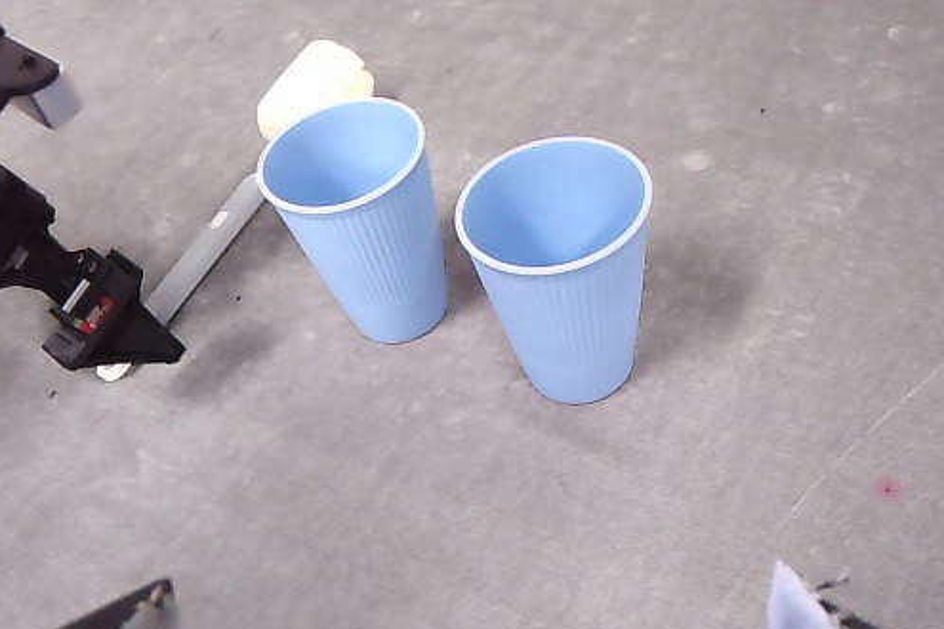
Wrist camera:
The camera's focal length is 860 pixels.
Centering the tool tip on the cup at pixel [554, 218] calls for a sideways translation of 3.3 centimetres to the right.
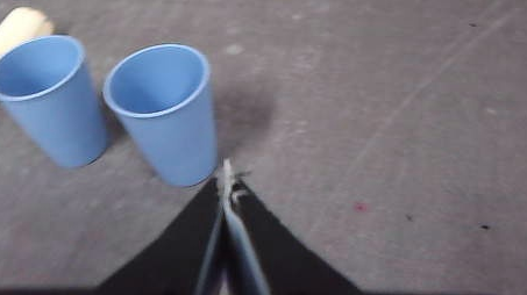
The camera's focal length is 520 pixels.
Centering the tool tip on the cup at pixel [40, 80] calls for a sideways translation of 16.9 centimetres to the left.
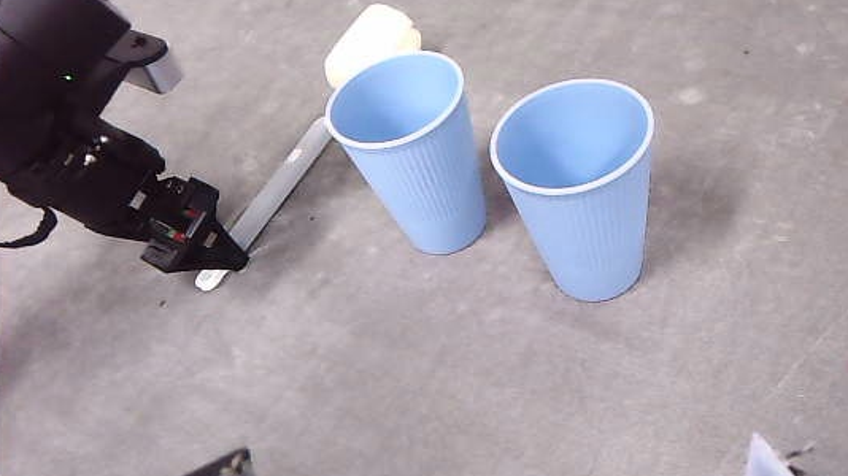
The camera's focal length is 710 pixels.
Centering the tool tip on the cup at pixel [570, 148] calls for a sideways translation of 3.5 centimetres to the right.
